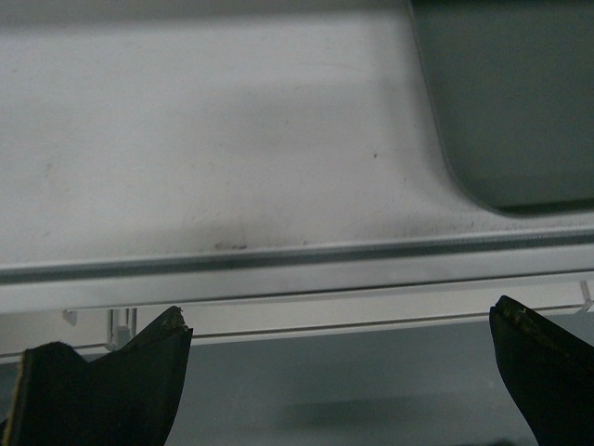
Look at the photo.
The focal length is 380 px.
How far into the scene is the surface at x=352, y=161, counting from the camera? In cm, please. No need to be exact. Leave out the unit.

18

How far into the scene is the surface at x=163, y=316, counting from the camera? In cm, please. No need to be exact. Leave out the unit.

9

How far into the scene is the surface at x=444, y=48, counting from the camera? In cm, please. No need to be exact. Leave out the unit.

19

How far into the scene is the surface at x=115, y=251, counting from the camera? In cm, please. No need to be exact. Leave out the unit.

17

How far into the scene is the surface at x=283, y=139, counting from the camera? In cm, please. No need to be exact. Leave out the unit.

18

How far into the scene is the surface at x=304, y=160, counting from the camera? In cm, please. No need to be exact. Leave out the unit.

18

